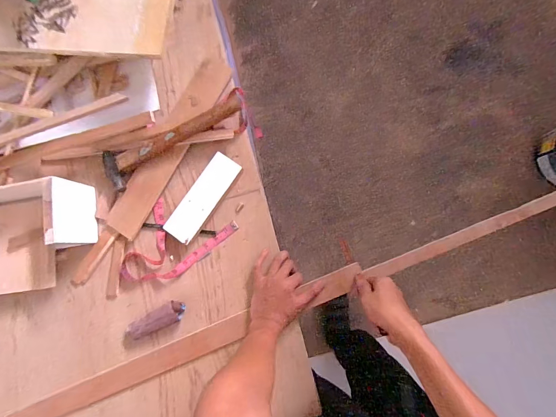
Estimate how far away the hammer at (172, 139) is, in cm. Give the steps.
Edges: (105, 173), (244, 106)
Actual size across the line of sight ~ 32.2 cm
Apparent size = sqrt((244 - 105)**2 + (173 - 106)**2) = 154 px
Focal length ~ 320 px
Depth = focal length * actual size / apparent size = 320 * 32.2 / 154 = 66.9 cm
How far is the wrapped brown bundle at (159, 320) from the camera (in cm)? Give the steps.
Edges: (125, 336), (185, 305)
Actual size across the line of sight ~ 13.5 cm
Apparent size = sqrt((185 - 125)**2 + (336 - 305)**2) = 68 px
Depth = focal length * actual size / apparent size = 320 * 13.5 / 68 = 63.5 cm
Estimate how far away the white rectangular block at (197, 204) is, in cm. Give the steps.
Edges: (231, 159), (174, 237)
Actual size across the line of sight ~ 19.9 cm
Apparent size = sqrt((231 - 174)**2 + (237 - 159)**2) = 97 px
Depth = focal length * actual size / apparent size = 320 * 19.9 / 97 = 65.6 cm
